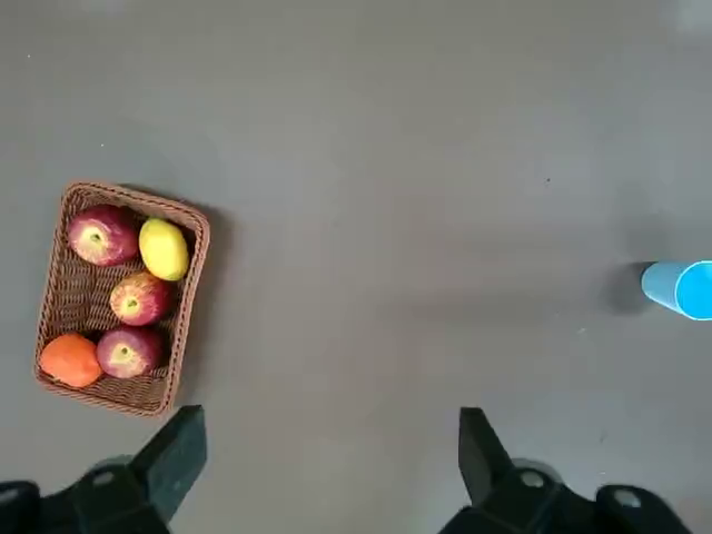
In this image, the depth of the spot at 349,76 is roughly 58.6 cm.
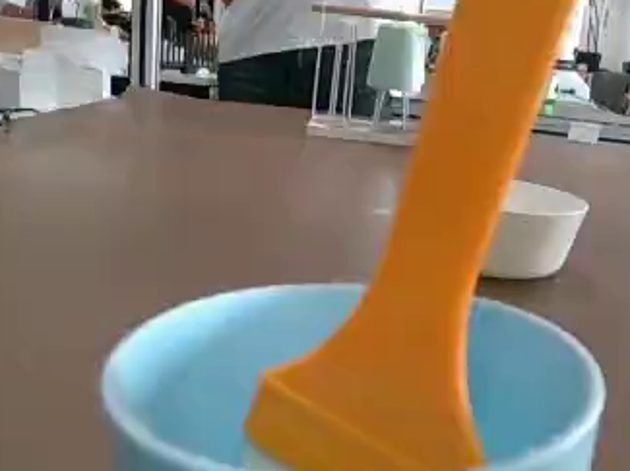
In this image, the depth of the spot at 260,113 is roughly 125.5 cm.
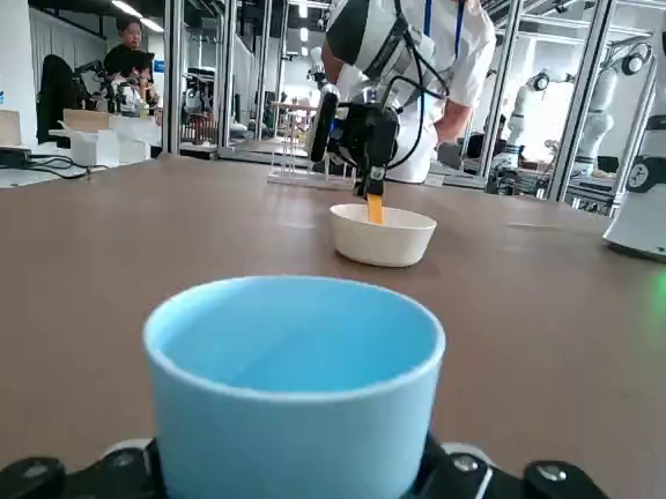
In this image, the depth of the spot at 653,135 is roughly 68.2 cm.
